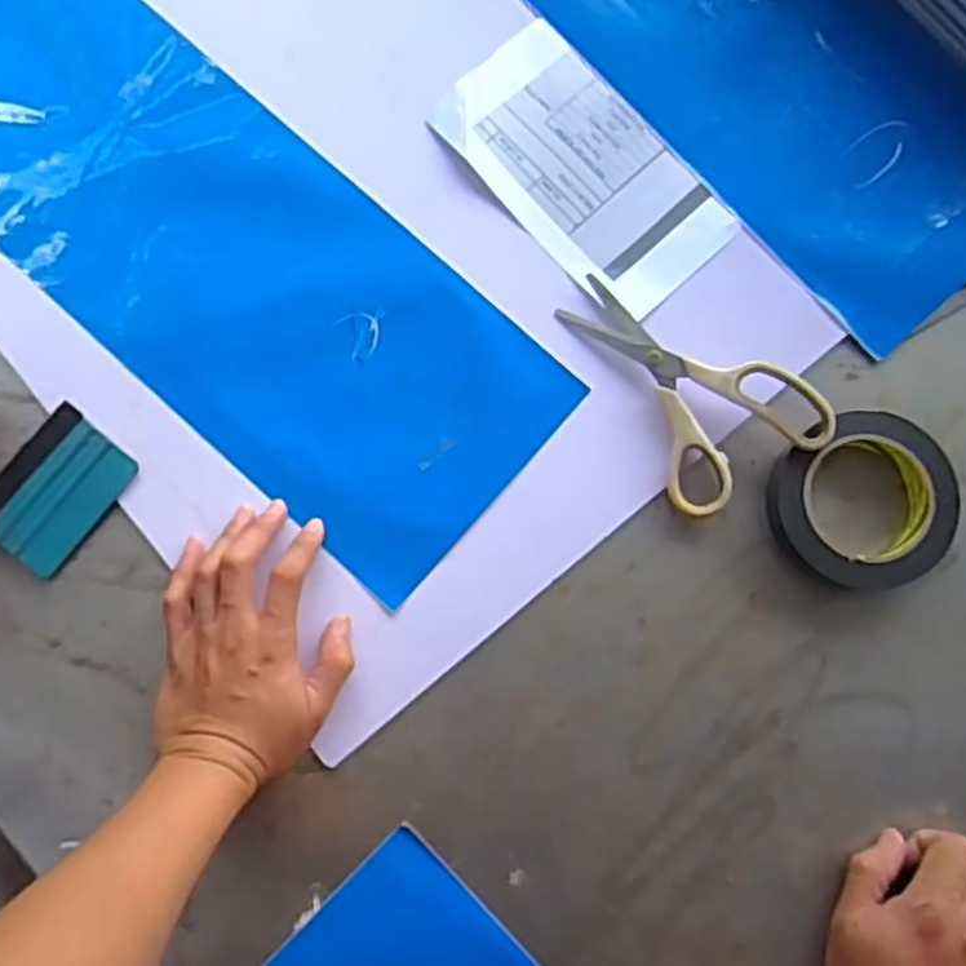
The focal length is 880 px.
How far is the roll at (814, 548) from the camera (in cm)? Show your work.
Edges: (766, 500), (960, 500)
True size ~ 12.5 cm
Apparent size = 960 - 766 = 194 px
Depth = focal length * true size / apparent size = 880 * 12.5 / 194 = 56.7 cm
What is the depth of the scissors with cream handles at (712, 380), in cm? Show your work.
Edges: (587, 272), (728, 499)
True size ~ 17.5 cm
Apparent size = sqrt((728 - 587)**2 + (499 - 272)**2) = 267 px
Depth = focal length * true size / apparent size = 880 * 17.5 / 267 = 57.7 cm
